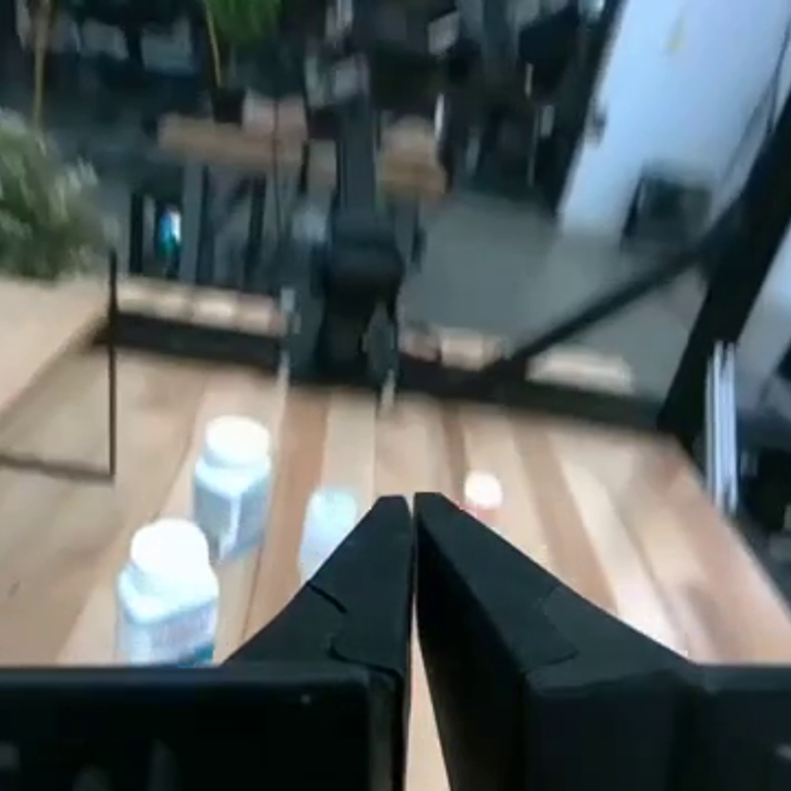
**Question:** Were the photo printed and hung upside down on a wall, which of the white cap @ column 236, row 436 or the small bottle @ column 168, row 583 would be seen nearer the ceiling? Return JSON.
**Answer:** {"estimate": "the small bottle"}

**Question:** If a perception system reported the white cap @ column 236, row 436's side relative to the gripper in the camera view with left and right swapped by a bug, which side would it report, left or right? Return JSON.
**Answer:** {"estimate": "right"}

